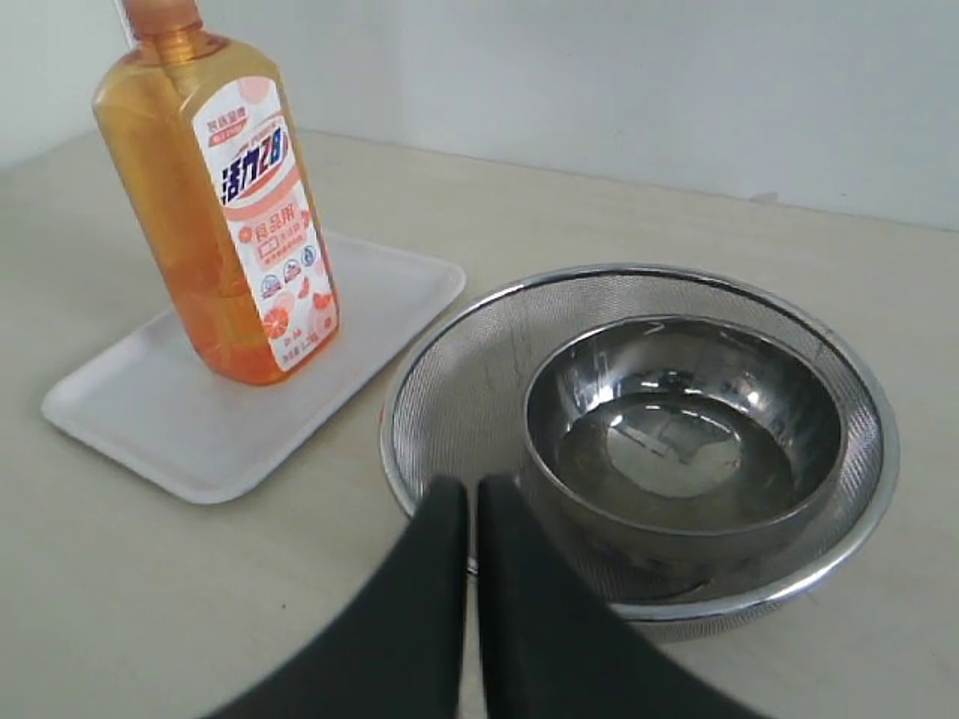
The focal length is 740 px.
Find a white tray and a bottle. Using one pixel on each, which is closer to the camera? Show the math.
White tray: at (204, 435), depth ≈ 45.7 cm
Bottle: at (191, 113), depth ≈ 37.0 cm
Compare the depths: 37.0 < 45.7
Closer: bottle
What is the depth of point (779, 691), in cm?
28.8
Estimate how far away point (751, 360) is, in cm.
35.9
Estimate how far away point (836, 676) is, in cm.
29.0
